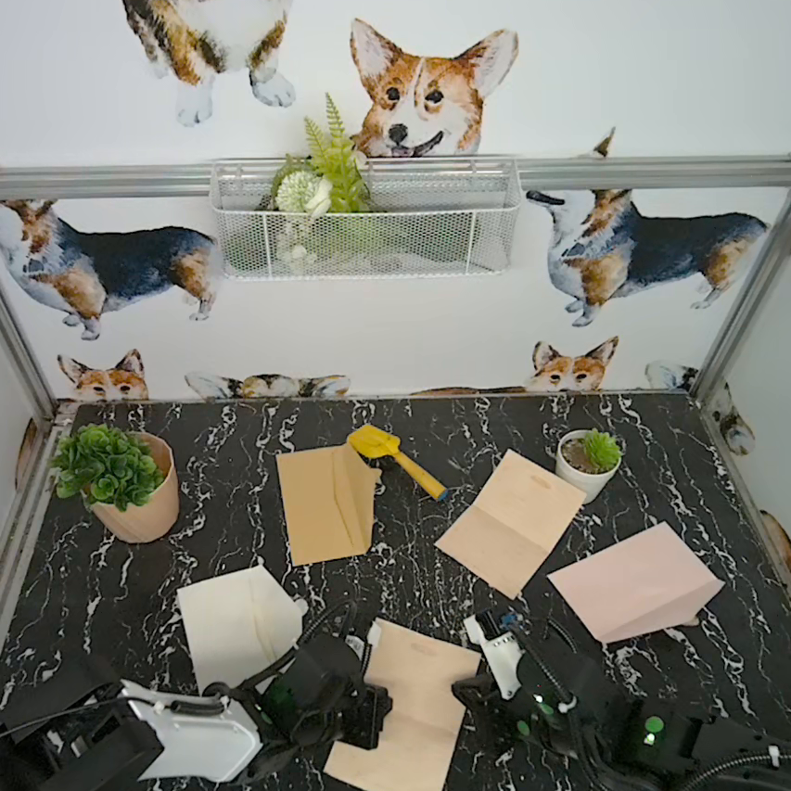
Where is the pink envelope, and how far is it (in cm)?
(652, 581), 101.2 cm
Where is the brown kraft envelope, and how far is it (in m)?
(329, 493), 1.105 m
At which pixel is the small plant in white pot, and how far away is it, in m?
(591, 457), 1.027 m
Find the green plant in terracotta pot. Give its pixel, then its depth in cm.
(131, 479), 92.9 cm
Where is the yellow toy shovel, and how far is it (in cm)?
(376, 443), 115.1 cm
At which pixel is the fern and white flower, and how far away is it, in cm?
(316, 184), 83.6 cm
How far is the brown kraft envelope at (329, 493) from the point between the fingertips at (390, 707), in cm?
35.3
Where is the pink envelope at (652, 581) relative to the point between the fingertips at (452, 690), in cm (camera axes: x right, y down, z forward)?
32.0, -9.4, 19.5
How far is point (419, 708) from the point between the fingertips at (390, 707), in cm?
3.8
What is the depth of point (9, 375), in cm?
116.7
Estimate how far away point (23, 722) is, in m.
0.472
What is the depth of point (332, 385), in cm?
126.7
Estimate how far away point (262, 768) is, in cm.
66.2
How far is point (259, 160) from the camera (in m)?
0.902
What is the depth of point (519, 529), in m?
1.057
